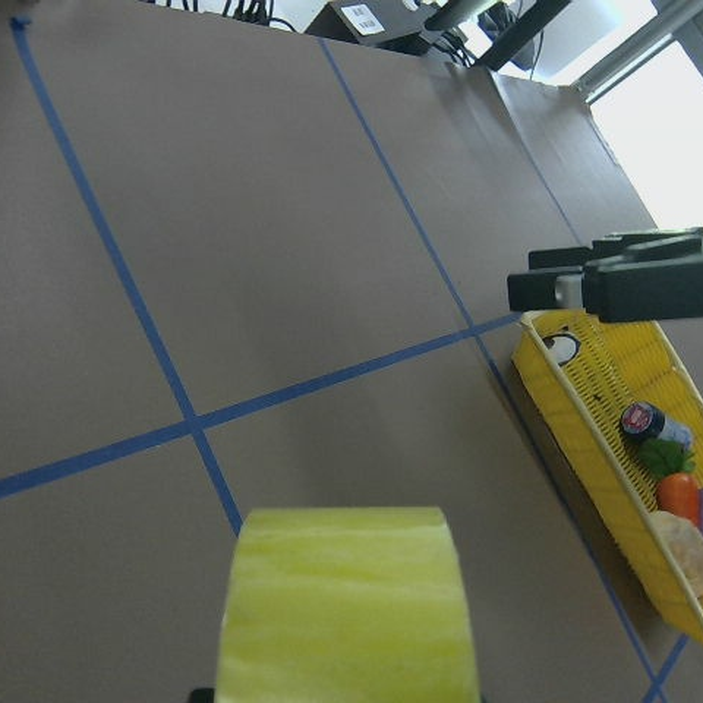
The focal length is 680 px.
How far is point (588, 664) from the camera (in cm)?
62.2
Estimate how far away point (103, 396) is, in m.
0.438
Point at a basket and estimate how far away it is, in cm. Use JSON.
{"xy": [627, 365], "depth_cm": 89.6}
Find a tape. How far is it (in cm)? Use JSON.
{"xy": [347, 611], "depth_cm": 12.3}
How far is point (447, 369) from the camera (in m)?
0.686
